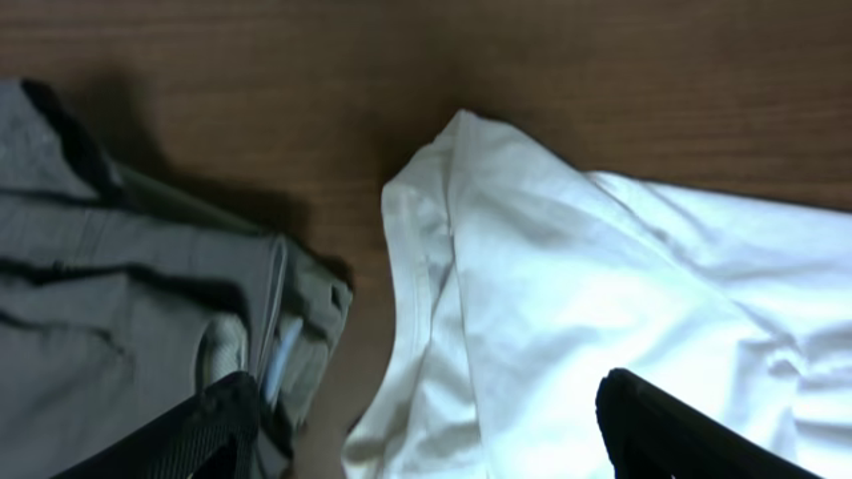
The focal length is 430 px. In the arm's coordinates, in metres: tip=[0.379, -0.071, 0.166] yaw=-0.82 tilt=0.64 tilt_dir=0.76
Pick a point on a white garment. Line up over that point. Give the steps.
White garment: at (575, 274)
Where the gripper would land: (428, 345)
Offset right in the picture ≈ 0.087 m
Offset up in the picture ≈ 0.042 m
Picture right, in the arm's axes = (cos(yaw), sin(yaw)) = (cos(-0.82), sin(-0.82)) = (0.682, -0.731)
Picture up, in the arm's axes = (-sin(yaw), cos(yaw)) = (0.731, 0.682)
Move = offset right · picture right + offset up · picture up = 0.087 · (0.682, -0.731) + 0.042 · (0.731, 0.682) = (0.090, -0.035) m
Goal = tip + move = (0.379, -0.071) + (0.090, -0.035) = (0.469, -0.106) m
Distance to move = √(0.090² + (-0.035)²) = 0.097 m
Already lined up (within 0.02 m)? 0.097 ≥ 0.02, so no
